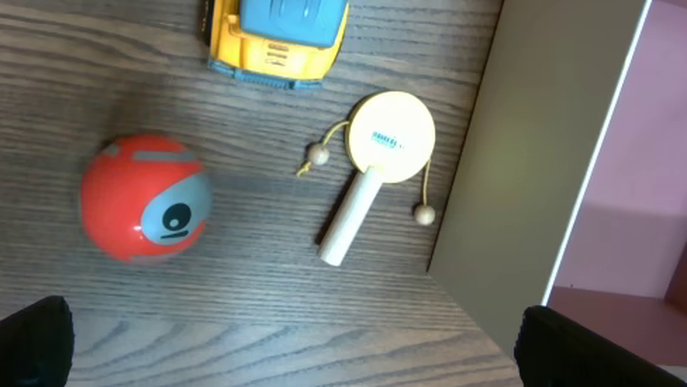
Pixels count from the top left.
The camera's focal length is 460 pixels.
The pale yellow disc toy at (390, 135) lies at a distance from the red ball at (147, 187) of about 0.130 meters.
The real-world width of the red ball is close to 0.053 meters.
